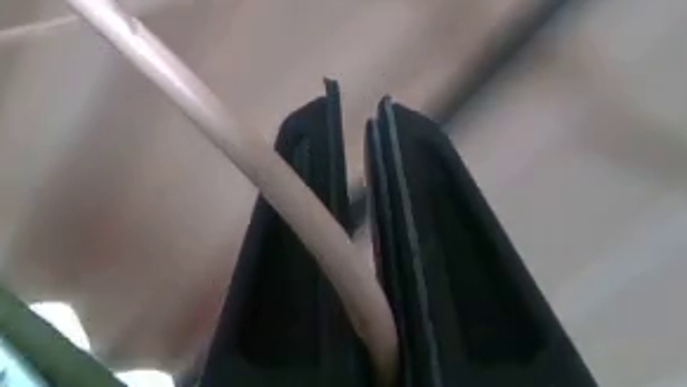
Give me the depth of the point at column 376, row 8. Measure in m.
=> 0.753 m or so.
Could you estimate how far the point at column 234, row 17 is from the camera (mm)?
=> I'd estimate 787 mm.
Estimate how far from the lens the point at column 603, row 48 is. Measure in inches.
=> I'd estimate 29.7 in.
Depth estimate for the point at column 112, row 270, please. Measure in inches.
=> 43.2 in or so.
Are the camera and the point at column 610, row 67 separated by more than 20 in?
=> Yes.
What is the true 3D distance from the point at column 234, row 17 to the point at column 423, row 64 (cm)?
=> Close to 20.2 cm.
